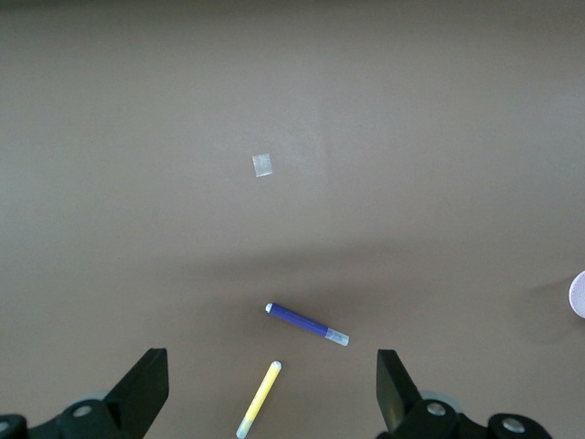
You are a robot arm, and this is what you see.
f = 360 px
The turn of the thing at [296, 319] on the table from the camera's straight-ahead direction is 63°.
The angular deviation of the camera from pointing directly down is 5°.
